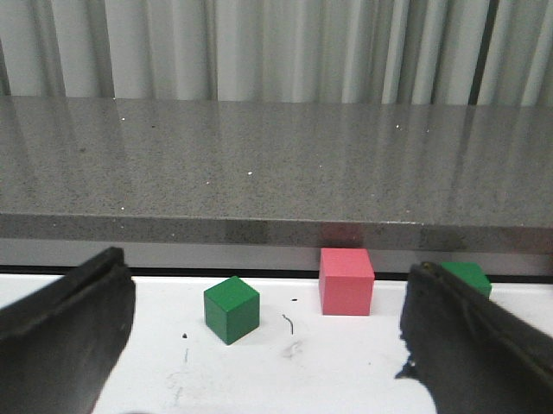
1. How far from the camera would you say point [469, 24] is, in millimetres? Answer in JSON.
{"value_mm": 1058}
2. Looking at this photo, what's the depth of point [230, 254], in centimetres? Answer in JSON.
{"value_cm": 58.9}
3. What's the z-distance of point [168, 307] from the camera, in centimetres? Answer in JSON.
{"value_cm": 54.1}
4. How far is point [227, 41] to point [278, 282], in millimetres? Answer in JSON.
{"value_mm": 717}
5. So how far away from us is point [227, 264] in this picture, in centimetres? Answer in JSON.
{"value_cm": 59.9}
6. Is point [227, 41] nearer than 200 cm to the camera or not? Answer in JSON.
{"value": true}
